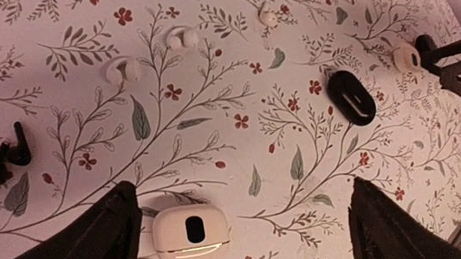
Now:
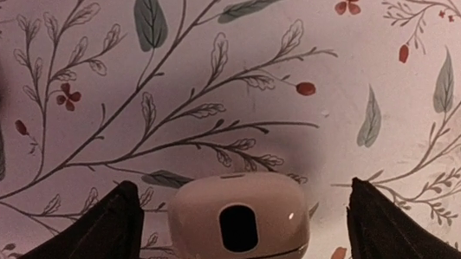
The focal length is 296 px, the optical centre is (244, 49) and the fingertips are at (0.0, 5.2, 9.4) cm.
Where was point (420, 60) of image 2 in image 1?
[281, 151]
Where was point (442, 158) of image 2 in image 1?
[301, 204]
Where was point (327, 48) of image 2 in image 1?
[231, 145]
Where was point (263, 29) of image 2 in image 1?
[199, 133]
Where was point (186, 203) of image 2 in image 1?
[165, 216]
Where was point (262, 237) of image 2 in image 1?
[207, 235]
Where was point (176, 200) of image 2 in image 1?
[159, 217]
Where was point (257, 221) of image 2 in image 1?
[204, 225]
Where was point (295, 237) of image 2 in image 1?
[225, 235]
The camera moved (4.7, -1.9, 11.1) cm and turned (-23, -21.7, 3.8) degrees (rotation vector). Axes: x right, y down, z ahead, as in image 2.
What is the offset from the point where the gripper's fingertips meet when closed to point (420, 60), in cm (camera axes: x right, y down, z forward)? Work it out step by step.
In image 1: (281, 151)
Lens distortion: too large to triangulate
Depth by eye ≈ 12.1 cm
Right of the camera ≈ 8.2 cm
Down from the camera ≈ 0.5 cm
From the fingertips = (right, down, depth) - fingertips = (8.2, 0.5, 12.1) - (0.0, 5.2, 9.4) = (8.2, -4.7, 2.7) cm
Between the fingers? no
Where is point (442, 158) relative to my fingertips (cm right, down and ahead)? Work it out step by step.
In image 1: (301, 204)
Lens distortion: too large to triangulate
Depth by eye ≈ 11.8 cm
Right of the camera ≈ 9.9 cm
Down from the camera ≈ 5.4 cm
From the fingertips = (right, down, depth) - fingertips = (9.9, 5.4, 11.8) - (0.0, 5.2, 9.4) = (9.9, 0.2, 2.4) cm
Between the fingers? no
